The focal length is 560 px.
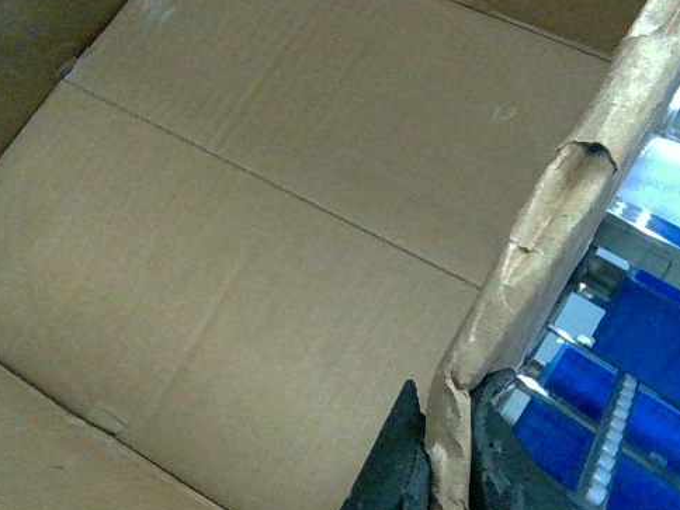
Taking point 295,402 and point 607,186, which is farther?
point 295,402

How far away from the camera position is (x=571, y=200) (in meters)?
0.084

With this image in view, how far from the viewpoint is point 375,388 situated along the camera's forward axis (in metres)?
0.258

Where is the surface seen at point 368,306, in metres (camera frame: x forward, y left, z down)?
(0.270, -0.014, 0.025)

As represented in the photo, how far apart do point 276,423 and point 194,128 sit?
0.165m

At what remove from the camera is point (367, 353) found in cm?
26.3

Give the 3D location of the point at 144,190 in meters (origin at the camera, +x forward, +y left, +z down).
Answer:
(0.308, 0.103, -0.034)

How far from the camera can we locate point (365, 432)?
0.828 feet

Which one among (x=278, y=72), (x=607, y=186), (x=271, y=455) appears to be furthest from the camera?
(x=278, y=72)

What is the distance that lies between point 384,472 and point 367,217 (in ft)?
0.715

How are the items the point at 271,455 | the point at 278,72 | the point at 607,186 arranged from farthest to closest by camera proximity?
the point at 278,72, the point at 271,455, the point at 607,186

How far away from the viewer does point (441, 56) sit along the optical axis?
30.8 cm

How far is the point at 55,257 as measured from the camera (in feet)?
0.986

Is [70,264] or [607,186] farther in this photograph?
[70,264]

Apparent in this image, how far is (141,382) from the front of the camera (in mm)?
273

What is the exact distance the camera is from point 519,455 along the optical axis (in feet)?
0.251

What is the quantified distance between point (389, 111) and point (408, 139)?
20mm

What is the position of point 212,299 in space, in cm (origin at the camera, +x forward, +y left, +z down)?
(28.2, 6.2, 2.2)

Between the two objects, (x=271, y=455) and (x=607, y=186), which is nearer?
(x=607, y=186)

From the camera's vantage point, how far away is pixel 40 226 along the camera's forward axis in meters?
0.307

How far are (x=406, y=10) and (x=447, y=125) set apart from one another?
7.8cm

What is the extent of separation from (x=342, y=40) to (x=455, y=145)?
93mm

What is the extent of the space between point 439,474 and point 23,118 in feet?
1.078
